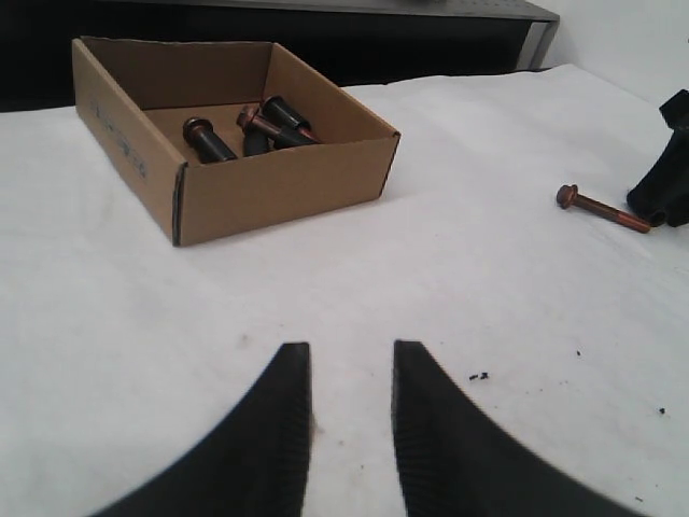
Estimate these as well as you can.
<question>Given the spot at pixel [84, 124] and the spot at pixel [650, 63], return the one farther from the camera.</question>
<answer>spot at pixel [650, 63]</answer>
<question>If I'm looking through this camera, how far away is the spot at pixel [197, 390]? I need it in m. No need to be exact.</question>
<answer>0.22</answer>
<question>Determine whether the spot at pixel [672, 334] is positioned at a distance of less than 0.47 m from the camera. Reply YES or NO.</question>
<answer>YES</answer>
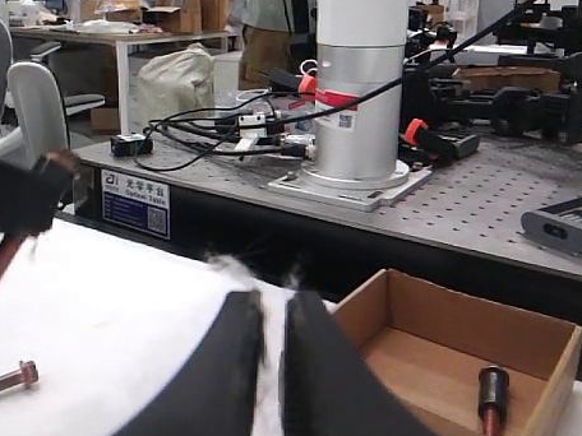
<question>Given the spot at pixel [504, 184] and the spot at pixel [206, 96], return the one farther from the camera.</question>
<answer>spot at pixel [206, 96]</answer>
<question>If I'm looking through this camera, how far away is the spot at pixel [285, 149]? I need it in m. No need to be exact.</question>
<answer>0.75</answer>
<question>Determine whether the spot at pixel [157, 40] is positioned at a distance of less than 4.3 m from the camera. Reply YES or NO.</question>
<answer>YES</answer>
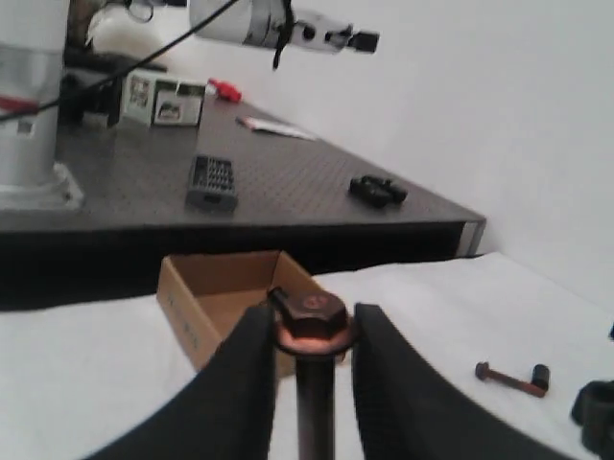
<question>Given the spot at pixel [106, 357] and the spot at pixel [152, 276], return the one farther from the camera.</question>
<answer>spot at pixel [152, 276]</answer>
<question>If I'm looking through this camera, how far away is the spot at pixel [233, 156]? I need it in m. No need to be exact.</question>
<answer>0.94</answer>
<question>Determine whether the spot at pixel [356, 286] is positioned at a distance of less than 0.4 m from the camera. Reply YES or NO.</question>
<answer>NO</answer>
